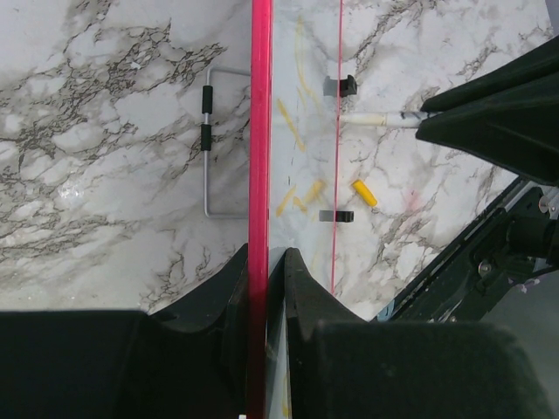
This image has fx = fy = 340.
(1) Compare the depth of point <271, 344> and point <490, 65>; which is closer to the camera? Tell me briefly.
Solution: Point <271, 344>, it seems.
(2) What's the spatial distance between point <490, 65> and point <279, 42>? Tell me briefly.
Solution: Roughly 53.6 cm in a straight line.
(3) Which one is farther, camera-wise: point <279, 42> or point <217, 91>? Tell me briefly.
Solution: Point <217, 91>, by depth.
